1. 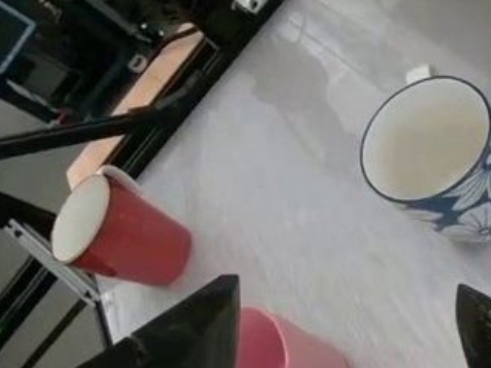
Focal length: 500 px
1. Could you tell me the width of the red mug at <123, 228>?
Looks like 8.8 centimetres.
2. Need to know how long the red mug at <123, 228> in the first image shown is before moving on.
My estimate is 14.2 centimetres.
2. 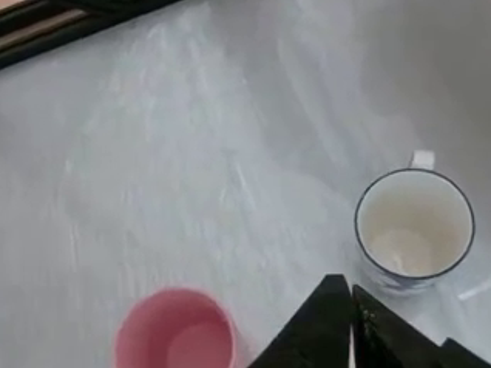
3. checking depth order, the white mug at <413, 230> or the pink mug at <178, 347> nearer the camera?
The white mug is closer.
